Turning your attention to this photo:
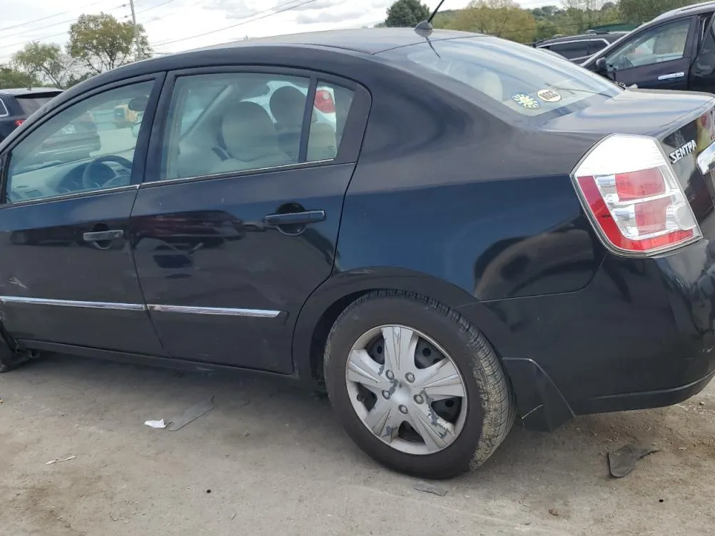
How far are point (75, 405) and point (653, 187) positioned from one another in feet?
10.1

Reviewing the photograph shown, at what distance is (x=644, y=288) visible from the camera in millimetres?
2598

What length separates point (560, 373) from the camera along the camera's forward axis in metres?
2.77

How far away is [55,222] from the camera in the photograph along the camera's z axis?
396 cm

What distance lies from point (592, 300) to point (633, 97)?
1.33m

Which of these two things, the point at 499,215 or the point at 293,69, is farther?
the point at 293,69

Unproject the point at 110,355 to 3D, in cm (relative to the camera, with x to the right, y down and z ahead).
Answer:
(-123, 43, 404)

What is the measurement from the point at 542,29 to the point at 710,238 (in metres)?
60.6

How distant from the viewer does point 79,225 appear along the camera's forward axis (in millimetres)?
3853

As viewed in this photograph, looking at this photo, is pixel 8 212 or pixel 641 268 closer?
pixel 641 268

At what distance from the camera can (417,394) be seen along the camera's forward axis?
3.02 meters

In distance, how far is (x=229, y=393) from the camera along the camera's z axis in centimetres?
423

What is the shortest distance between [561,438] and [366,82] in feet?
5.46

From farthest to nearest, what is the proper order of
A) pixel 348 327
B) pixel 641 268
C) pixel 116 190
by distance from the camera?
pixel 116 190
pixel 348 327
pixel 641 268

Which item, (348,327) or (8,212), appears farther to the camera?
(8,212)

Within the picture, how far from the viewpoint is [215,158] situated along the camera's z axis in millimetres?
3499

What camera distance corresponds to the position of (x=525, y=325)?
2766 millimetres

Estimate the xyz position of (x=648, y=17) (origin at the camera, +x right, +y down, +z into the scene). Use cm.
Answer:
(1828, -1573, 5169)

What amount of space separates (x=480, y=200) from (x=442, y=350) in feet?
1.84

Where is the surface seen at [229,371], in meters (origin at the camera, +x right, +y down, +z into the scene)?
(-0.57, 0.46, 3.63)

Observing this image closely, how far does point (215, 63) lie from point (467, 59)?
3.56ft

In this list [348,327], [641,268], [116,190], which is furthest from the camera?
[116,190]

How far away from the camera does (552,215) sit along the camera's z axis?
2666mm
